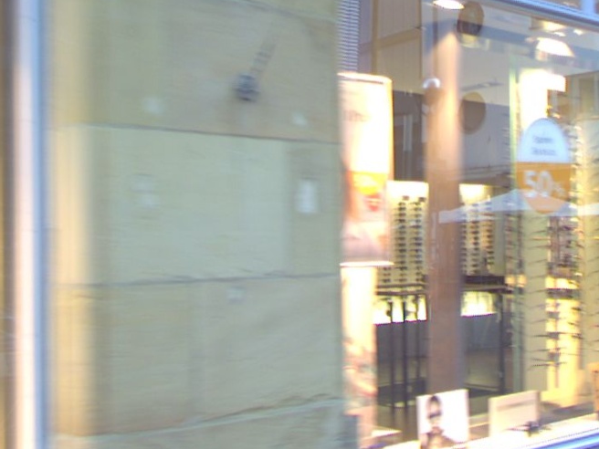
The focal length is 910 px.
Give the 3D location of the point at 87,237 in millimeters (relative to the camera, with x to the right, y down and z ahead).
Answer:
(-624, 38, 2633)

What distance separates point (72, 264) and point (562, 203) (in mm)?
2825

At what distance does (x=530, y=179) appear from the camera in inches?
170

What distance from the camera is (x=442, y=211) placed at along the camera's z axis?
4458 mm

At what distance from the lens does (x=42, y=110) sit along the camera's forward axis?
108 inches

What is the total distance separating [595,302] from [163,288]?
3.72 metres

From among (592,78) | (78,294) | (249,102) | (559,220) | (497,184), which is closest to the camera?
(78,294)

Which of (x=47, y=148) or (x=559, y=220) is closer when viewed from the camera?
(x=47, y=148)

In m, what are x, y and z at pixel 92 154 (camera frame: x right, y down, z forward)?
(-0.61, -0.20, 2.63)

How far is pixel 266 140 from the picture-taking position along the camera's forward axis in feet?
9.95

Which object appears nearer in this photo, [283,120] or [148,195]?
[148,195]

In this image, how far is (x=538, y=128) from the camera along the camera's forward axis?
439 centimetres

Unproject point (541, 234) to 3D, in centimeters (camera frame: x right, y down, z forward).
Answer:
(131, 5, 496)

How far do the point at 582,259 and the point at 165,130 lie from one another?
11.6ft

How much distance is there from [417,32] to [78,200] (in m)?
5.14

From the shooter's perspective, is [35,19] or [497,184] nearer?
[35,19]

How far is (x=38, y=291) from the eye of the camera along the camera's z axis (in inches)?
106

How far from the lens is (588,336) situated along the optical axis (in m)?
5.79

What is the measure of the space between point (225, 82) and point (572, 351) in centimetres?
394

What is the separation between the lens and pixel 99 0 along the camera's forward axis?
2642mm

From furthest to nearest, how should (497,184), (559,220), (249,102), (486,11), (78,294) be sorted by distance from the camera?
(497,184) → (559,220) → (486,11) → (249,102) → (78,294)

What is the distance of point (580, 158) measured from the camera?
5205 mm

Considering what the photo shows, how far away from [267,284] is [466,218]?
1645 millimetres
